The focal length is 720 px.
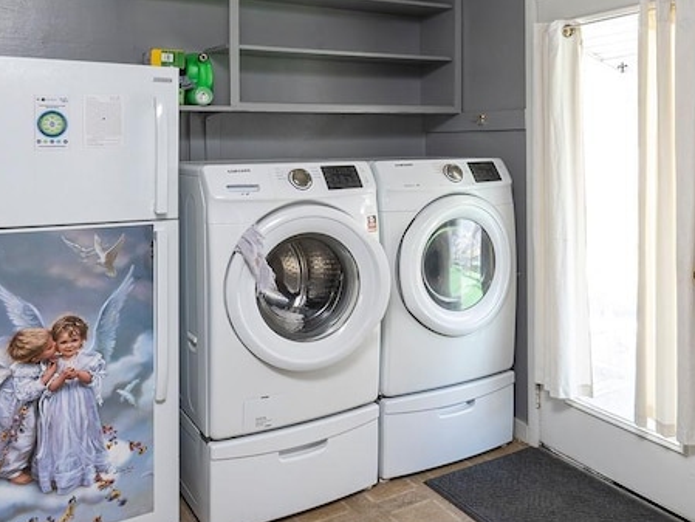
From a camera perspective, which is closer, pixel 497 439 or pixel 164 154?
pixel 164 154

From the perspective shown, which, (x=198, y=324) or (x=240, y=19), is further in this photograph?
(x=240, y=19)

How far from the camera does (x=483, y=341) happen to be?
10.3ft

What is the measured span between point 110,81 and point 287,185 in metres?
0.68

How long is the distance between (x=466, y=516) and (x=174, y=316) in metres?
1.31

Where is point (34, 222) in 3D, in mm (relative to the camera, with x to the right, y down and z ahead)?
(-954, -120, 2233)

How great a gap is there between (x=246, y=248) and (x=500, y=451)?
1.57 metres

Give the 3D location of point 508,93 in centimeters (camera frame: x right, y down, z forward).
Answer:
(74, -77, 325)

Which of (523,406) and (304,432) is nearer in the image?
(304,432)

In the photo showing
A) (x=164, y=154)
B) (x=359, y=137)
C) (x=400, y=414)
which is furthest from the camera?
(x=359, y=137)

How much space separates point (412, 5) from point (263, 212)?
1.50 metres

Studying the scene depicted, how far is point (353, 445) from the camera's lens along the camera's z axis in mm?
2843

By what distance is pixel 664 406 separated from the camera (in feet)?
8.55

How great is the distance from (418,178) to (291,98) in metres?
0.93

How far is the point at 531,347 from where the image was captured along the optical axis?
325 cm

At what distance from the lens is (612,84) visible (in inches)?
109

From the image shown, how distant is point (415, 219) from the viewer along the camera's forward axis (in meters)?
2.89

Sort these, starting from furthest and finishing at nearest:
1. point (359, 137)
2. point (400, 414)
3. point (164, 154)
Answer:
point (359, 137), point (400, 414), point (164, 154)

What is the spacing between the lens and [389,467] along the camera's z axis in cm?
297

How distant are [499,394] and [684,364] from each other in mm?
927

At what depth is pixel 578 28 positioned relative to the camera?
2855mm

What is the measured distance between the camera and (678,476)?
2.61 meters

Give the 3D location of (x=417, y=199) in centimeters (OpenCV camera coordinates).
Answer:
(28, -25, 290)
